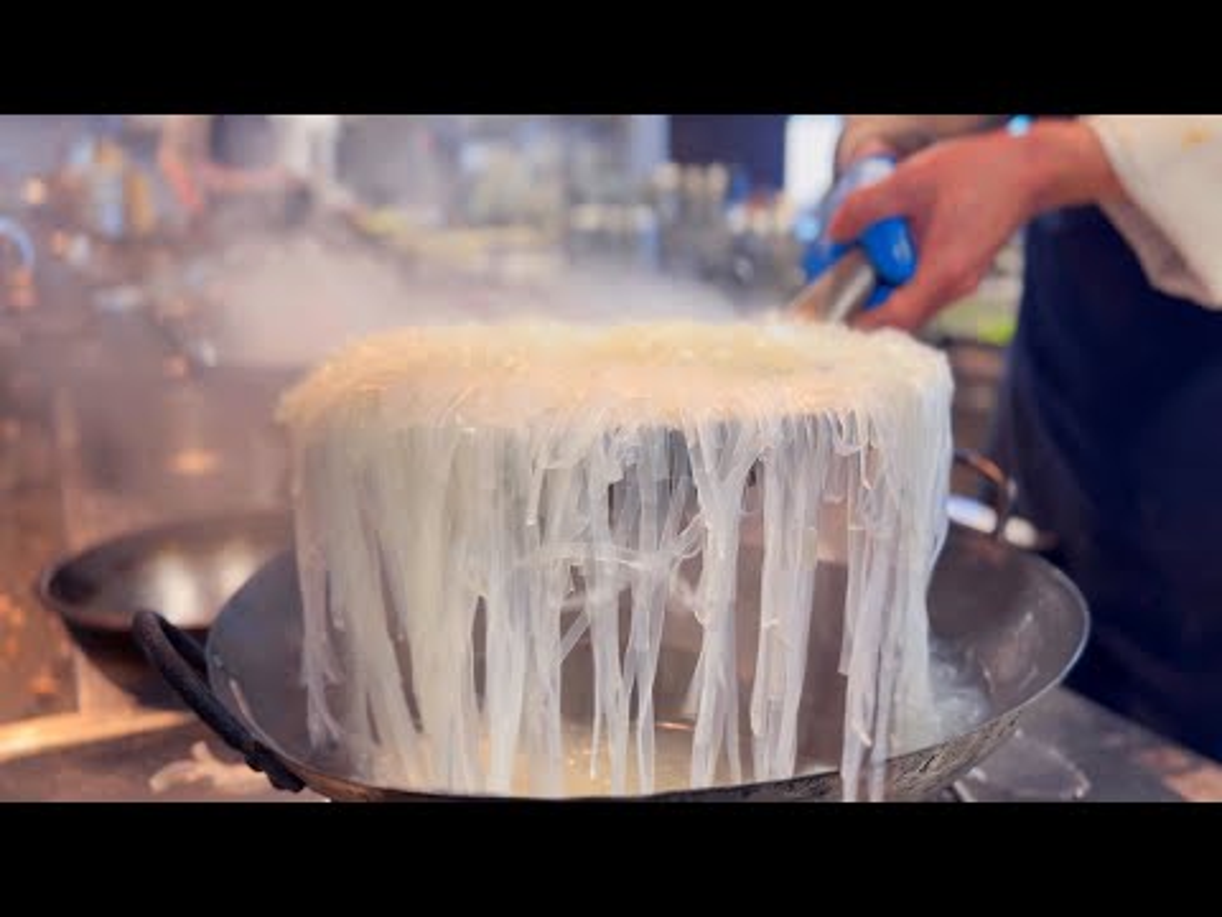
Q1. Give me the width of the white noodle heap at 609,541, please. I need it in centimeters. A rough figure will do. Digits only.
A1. 29

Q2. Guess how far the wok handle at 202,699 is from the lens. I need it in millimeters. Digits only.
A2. 633

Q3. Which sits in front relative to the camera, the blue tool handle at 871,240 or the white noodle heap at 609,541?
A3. white noodle heap

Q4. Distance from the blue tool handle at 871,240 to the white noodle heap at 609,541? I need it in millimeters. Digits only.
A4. 299

